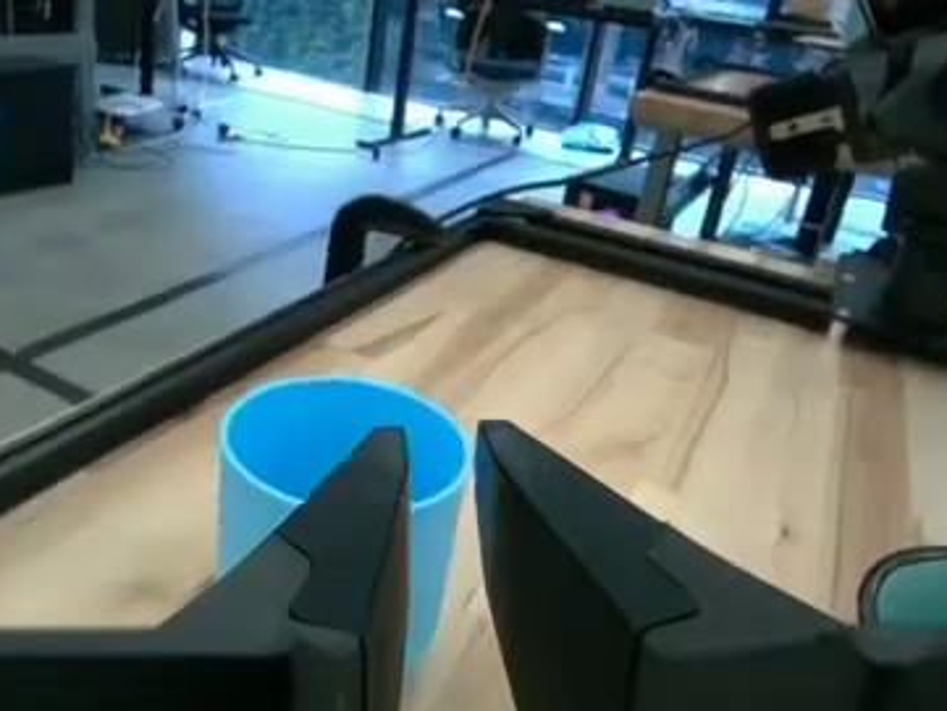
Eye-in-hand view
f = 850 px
Prompt: If the image were flipped so that up becomes down, which side of the cup at (302, 421) would the teal-green mug at (937, 589) be on, right or left?
Response: right

Prompt: If a horizontal line swept down the image from its top edge, which would it touch first, the cup at (302, 421) or the teal-green mug at (937, 589)?
Response: the cup

Prompt: To place a cup beside the teal-green mug at (937, 589) on the side away from the cup at (302, 421), should it go right or left of the teal-green mug at (937, 589) in the image?
Response: right

